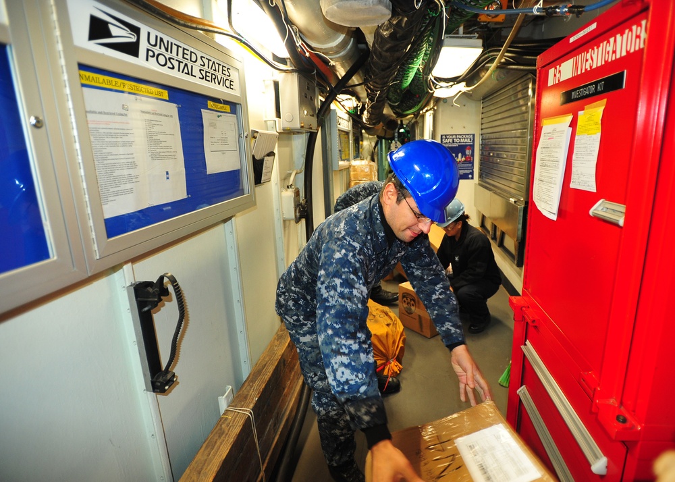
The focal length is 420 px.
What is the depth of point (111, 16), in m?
0.839
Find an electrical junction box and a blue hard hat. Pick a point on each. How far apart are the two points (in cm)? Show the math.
Electrical junction box: pixel (298, 104), depth ≈ 178.9 cm
Blue hard hat: pixel (427, 175), depth ≈ 107.8 cm
Offset across the image ≈ 57.3 cm
Depth offset = 178.9 - 107.8 = 71.1 cm
Total distance = sqrt(offset across the image^2 + depth offset^2) = sqrt(57.3^2 + 71.1^2) = 91.3 cm
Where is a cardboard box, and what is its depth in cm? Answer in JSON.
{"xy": [414, 312], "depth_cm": 264.4}
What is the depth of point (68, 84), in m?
0.750
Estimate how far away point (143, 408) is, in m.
1.050
